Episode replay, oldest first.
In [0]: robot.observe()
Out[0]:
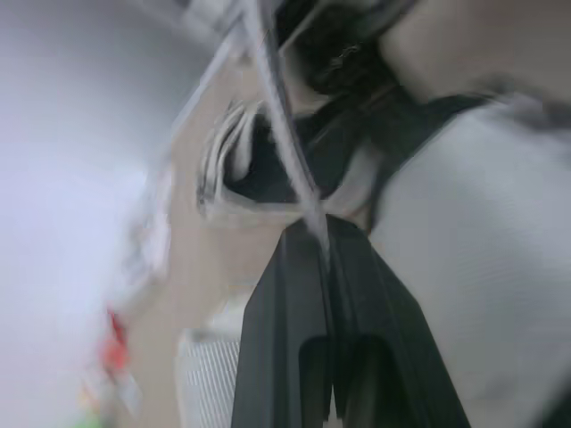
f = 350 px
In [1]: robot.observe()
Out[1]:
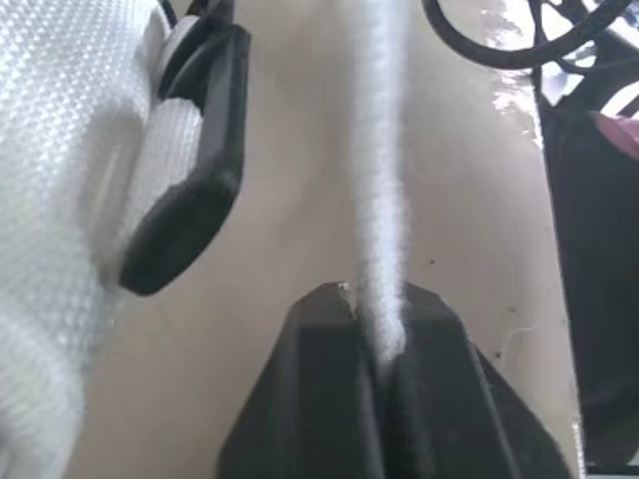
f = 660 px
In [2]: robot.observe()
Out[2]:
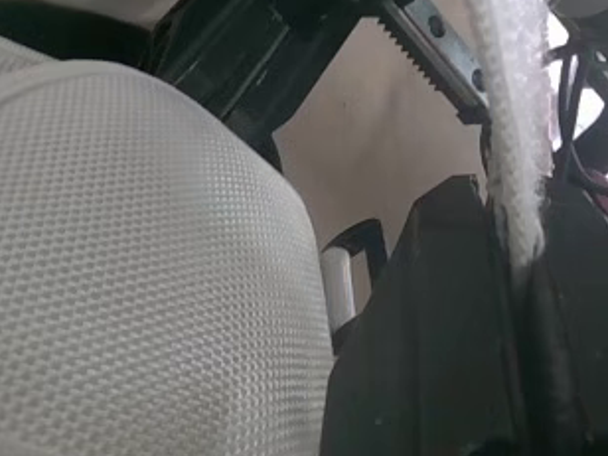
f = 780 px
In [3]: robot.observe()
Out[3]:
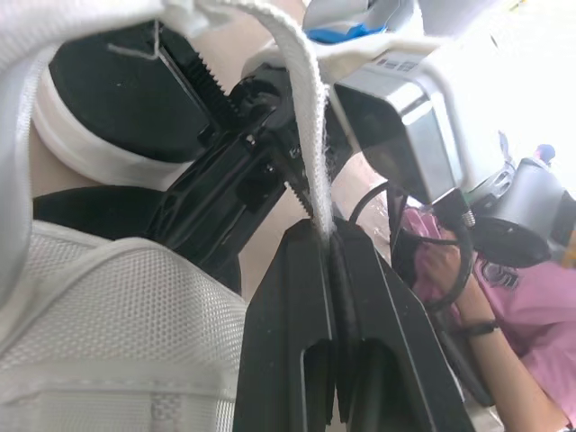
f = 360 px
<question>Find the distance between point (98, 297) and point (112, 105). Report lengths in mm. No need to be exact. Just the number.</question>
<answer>113</answer>
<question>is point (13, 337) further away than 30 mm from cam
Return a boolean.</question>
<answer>true</answer>
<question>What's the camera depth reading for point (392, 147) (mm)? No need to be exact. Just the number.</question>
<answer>107</answer>
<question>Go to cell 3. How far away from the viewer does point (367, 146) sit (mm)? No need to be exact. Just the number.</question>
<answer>125</answer>
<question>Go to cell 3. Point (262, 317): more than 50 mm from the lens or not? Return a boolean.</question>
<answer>true</answer>
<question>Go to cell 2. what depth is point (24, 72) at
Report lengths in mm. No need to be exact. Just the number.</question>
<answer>128</answer>
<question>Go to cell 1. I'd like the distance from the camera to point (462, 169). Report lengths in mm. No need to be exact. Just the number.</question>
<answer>255</answer>
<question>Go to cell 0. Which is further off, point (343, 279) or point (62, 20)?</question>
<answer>point (62, 20)</answer>
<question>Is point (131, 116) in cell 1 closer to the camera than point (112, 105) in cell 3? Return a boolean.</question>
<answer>true</answer>
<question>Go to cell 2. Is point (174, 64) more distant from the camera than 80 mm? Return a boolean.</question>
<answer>true</answer>
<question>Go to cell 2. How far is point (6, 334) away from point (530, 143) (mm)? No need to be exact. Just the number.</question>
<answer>66</answer>
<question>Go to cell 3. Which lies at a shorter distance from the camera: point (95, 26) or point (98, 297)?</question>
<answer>point (95, 26)</answer>
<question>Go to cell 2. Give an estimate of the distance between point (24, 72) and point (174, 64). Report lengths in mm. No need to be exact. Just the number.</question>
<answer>44</answer>
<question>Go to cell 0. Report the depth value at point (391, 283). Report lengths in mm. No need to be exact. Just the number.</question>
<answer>65</answer>
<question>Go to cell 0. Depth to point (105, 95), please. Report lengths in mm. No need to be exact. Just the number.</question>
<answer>832</answer>
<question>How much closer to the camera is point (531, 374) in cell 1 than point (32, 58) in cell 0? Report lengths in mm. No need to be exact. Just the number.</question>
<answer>592</answer>
